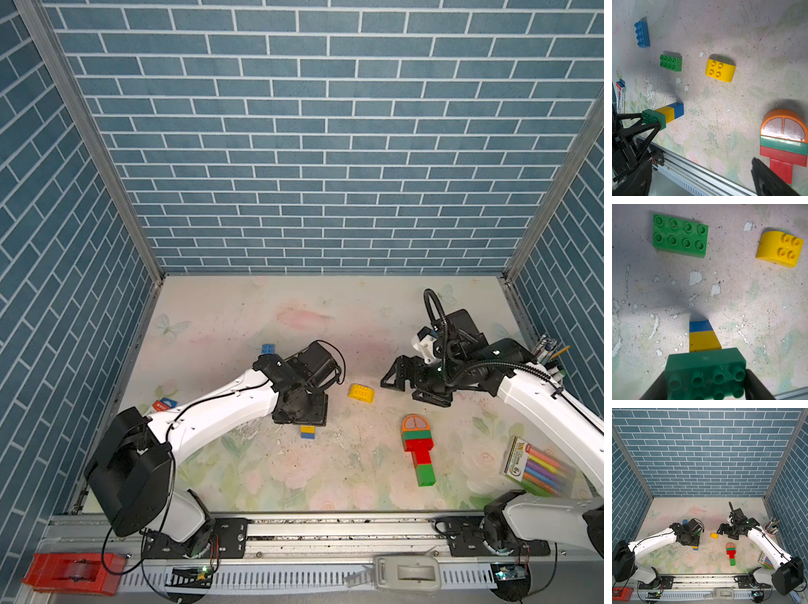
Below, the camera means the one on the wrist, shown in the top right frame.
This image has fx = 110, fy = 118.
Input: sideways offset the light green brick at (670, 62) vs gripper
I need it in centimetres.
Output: Left: 7.7 cm.
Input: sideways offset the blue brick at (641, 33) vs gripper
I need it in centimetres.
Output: Left: 17.9 cm.
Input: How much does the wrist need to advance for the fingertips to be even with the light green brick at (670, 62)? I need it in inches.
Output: About 9.5 in.
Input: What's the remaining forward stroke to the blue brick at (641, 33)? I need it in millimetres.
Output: About 326 mm.
